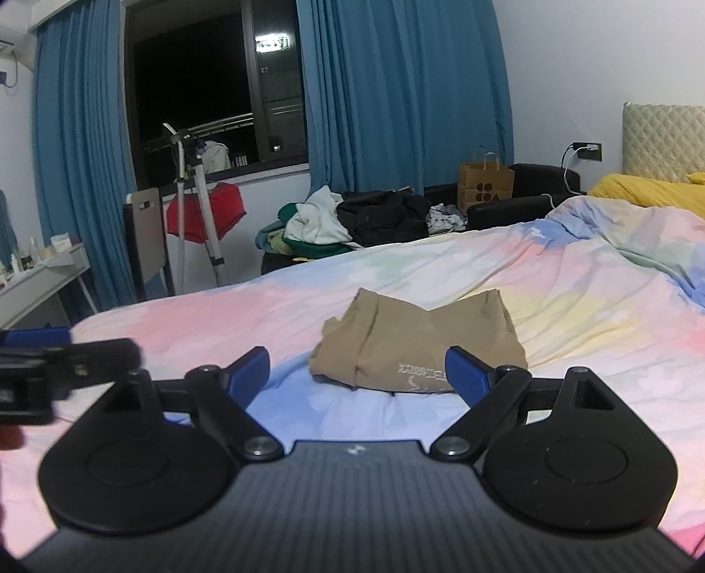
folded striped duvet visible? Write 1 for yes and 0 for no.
0
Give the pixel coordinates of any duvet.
573,282
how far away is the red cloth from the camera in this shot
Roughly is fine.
1.4 metres.
